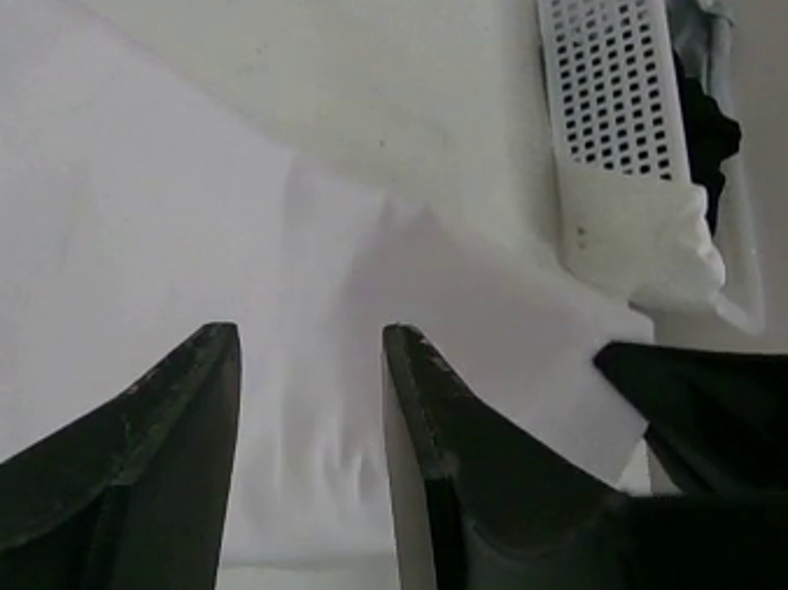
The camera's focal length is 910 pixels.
In the gripper's forward direction, the gap from the tips to the white cloth at column 33, row 208 measures 11.1 cm.
Laterally, the white cloth at column 33, row 208 lies away from the gripper tips by 9.2 cm to the left.
